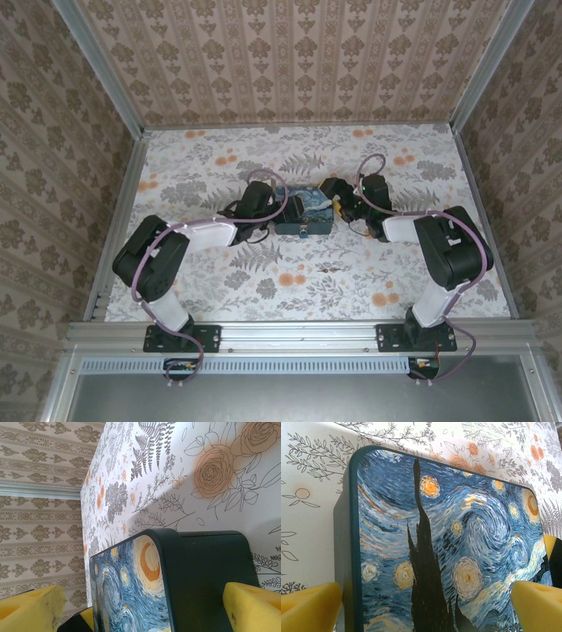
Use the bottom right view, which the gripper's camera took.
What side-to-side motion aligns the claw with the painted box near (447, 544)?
12 millimetres right

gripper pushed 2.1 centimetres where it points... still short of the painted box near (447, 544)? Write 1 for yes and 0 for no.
0

